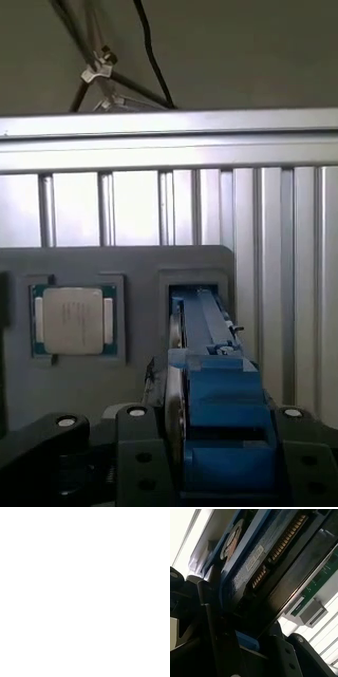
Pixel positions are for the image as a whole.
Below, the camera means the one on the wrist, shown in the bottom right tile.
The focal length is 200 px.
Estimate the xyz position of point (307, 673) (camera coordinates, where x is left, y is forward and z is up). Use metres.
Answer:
(-0.027, 0.107, -0.041)

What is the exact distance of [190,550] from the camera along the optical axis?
253 mm

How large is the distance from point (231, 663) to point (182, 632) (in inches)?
1.74

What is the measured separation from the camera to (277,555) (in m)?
0.105

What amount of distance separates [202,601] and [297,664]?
55 millimetres

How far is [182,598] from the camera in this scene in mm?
104

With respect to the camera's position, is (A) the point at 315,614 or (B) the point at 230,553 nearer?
(B) the point at 230,553

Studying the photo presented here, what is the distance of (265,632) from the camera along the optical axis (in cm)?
11.6

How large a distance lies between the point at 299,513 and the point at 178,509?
17.9 centimetres

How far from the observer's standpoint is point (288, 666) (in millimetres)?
90

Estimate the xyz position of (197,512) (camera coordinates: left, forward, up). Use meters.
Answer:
(0.066, 0.231, 0.095)

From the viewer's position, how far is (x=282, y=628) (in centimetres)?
33.8

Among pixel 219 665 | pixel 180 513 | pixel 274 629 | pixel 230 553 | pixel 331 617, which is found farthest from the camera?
pixel 331 617

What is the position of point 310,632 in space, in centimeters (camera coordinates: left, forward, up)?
(-9.3, 35.2, -6.6)

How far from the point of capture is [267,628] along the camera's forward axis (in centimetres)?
11.2

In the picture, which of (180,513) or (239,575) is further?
(180,513)

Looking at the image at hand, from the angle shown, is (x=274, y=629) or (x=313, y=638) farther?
(x=313, y=638)

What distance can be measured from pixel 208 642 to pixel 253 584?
0.045 m

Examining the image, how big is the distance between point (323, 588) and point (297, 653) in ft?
0.660

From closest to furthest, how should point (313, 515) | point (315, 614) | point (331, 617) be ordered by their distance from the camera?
point (313, 515), point (315, 614), point (331, 617)

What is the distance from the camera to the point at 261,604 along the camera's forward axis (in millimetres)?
109

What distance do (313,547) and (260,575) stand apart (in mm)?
29

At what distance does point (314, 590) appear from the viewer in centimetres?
27.4
